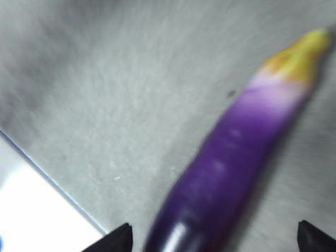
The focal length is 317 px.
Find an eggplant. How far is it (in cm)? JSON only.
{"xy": [223, 179], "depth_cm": 18.6}
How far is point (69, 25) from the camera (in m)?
0.258
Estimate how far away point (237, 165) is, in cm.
18.6
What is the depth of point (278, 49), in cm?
20.6
